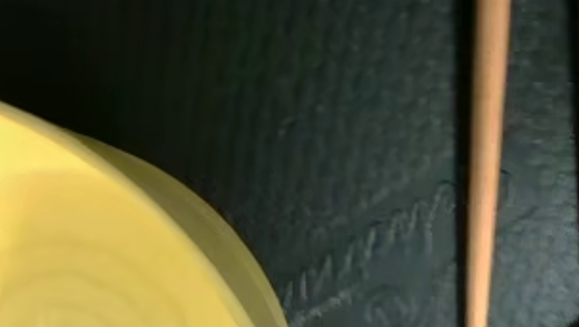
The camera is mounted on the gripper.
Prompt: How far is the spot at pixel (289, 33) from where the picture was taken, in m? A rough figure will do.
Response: 0.15 m.

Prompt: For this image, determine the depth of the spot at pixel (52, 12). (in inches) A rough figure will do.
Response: Estimated at 6 in.

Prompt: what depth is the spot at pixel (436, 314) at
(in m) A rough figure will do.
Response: The depth is 0.17 m.

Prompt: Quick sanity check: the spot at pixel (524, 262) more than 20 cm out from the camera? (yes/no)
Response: No

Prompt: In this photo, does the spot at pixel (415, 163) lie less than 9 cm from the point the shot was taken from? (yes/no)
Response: No

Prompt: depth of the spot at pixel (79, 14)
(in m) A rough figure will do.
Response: Depth: 0.15 m.

